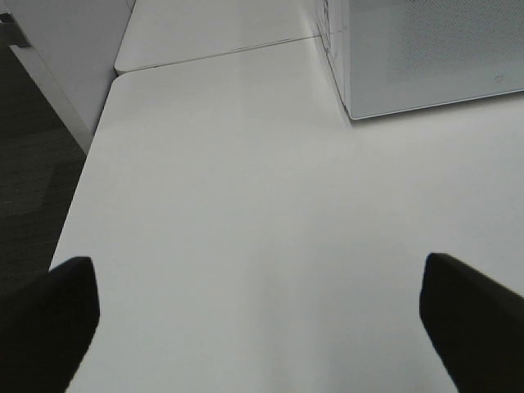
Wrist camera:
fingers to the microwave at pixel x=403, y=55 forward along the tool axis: 35.0 centimetres
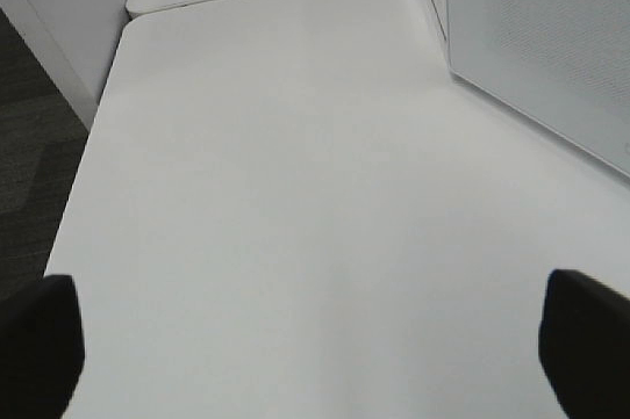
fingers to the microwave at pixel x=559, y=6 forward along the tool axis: 28.8 centimetres
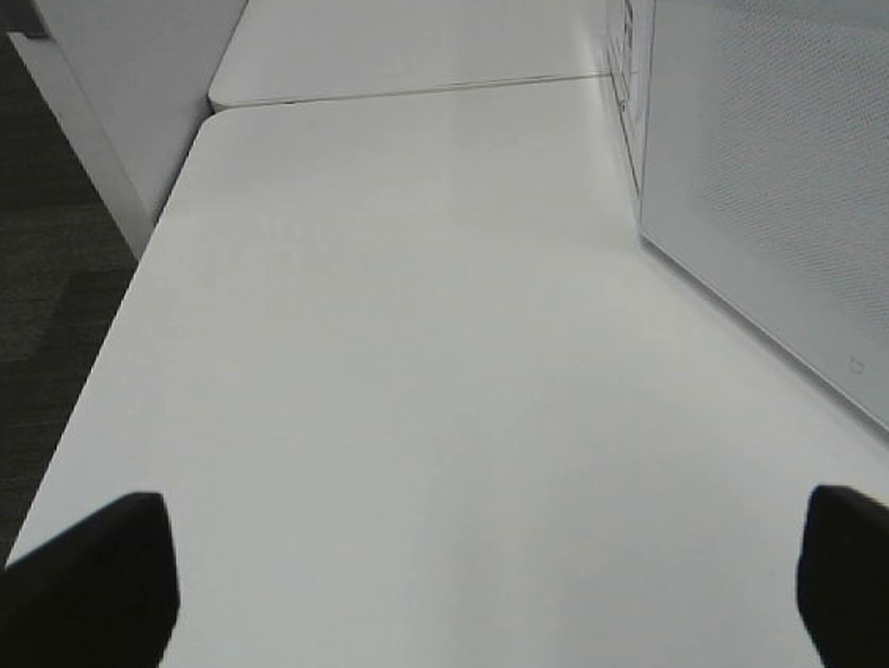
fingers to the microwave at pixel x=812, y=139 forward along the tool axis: 27.0 centimetres
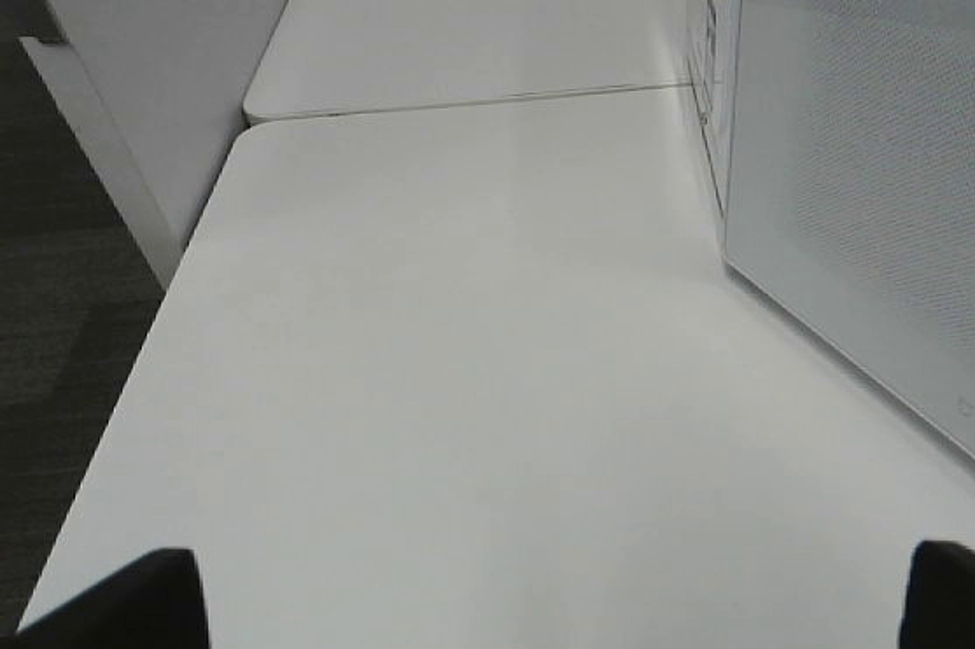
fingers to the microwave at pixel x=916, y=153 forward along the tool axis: 27.0 centimetres
